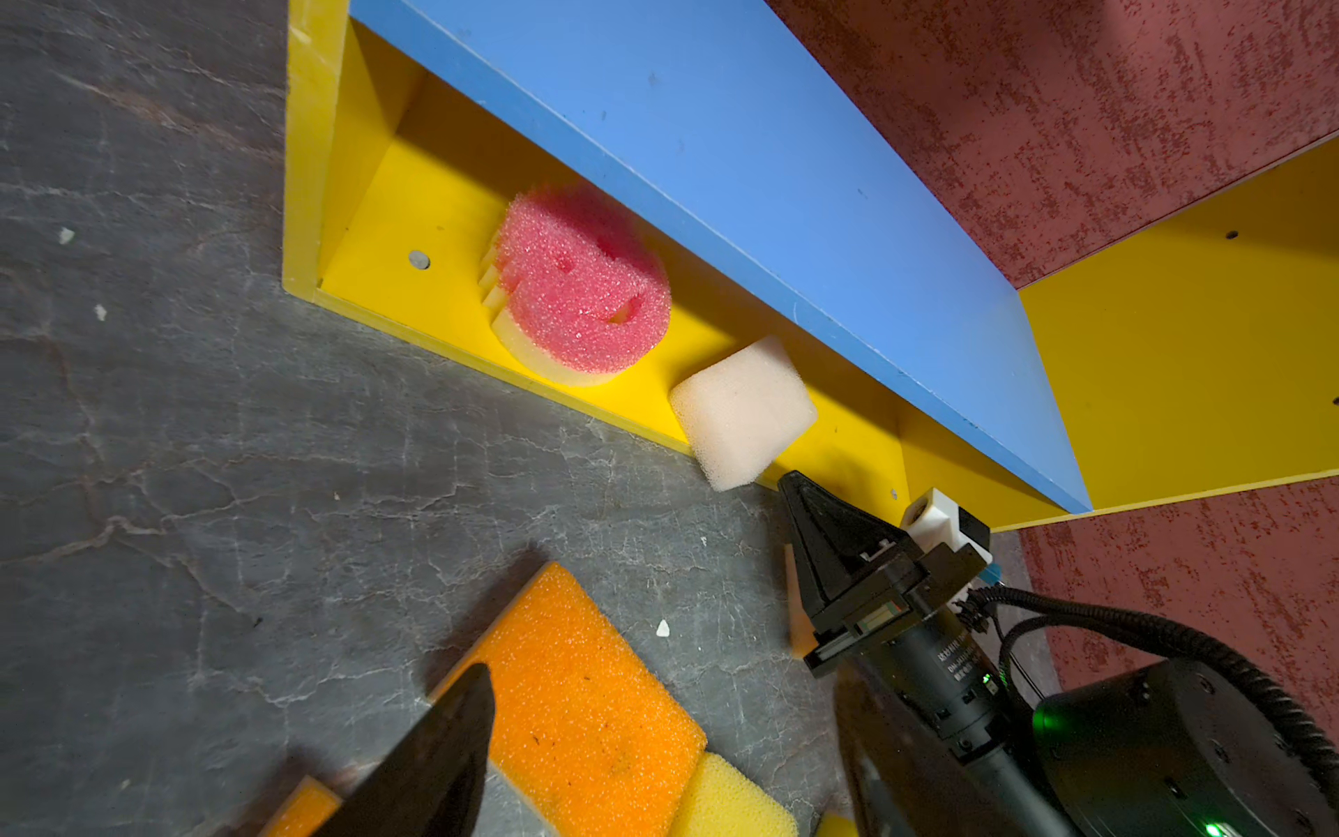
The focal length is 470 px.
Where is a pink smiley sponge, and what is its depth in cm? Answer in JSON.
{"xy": [574, 280], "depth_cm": 24.1}
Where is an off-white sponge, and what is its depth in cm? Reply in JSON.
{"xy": [741, 405], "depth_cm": 29.7}
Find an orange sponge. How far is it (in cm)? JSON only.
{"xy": [597, 745], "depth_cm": 20.2}
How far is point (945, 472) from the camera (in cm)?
44.2
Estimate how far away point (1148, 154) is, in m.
0.555
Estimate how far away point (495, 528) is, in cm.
22.6
